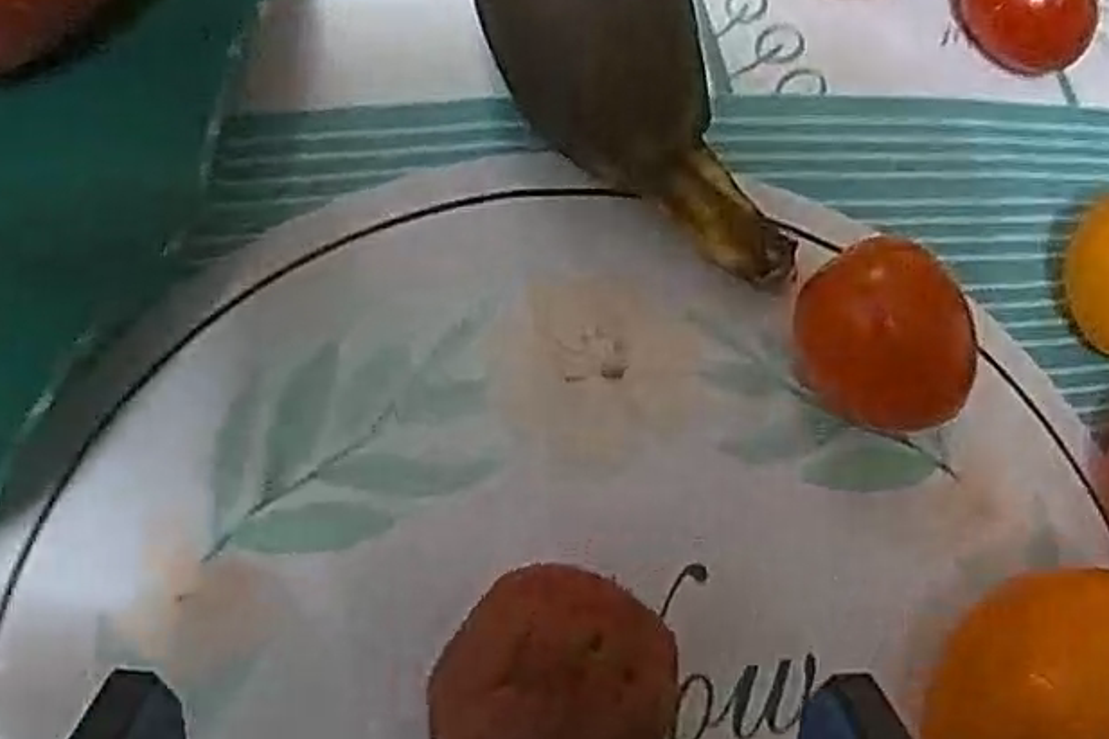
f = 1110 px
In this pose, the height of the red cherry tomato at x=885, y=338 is 1.0 inches.
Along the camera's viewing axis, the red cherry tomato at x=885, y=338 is 5.9 inches out.
